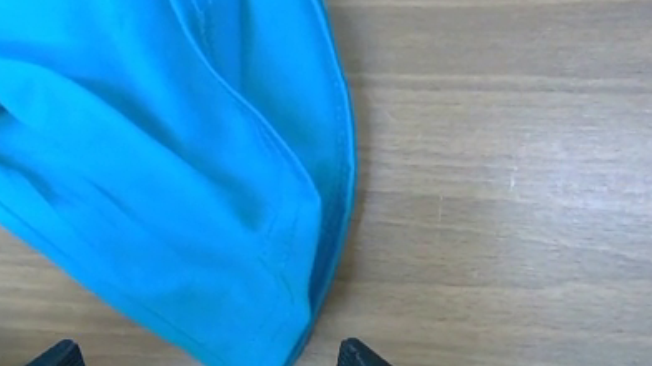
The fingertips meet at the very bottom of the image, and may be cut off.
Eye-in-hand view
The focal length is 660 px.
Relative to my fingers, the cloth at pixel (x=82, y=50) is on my left.
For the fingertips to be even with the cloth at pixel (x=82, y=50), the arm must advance 160mm.
